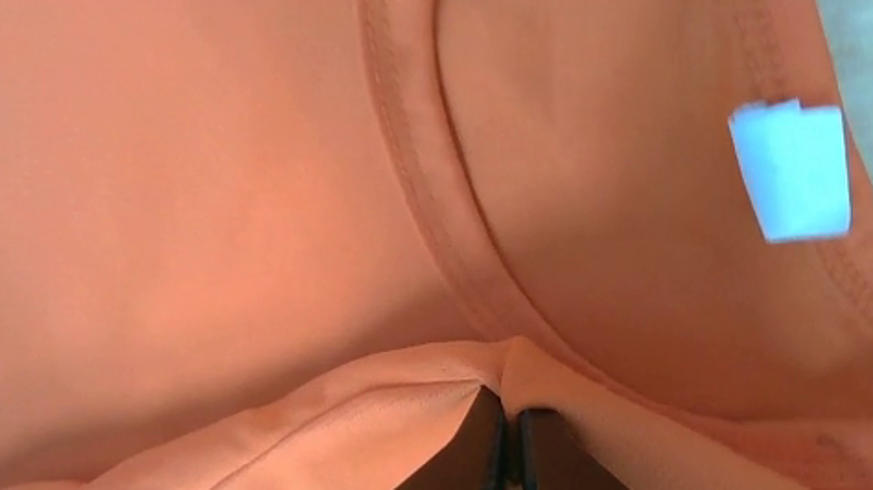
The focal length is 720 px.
Query: The white tag at (792, 146) would end up on which side, right or left, if the picture were turned through 360°?
A) left B) right
Result: B
Query: Splitting the image down the middle and listing items per half, on which half's list, right or left, does the white tag at (792, 146) not appear?
A) left B) right
Result: A
